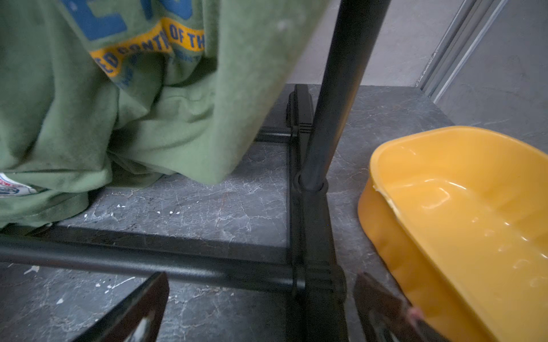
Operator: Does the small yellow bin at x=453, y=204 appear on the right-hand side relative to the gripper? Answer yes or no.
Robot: yes
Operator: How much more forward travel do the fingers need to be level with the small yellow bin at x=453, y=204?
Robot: roughly 110 mm
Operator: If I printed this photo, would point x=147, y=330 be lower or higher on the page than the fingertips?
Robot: lower
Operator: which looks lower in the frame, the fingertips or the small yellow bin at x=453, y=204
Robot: the fingertips
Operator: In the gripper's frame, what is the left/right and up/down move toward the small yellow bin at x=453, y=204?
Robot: right: 204 mm / down: 35 mm
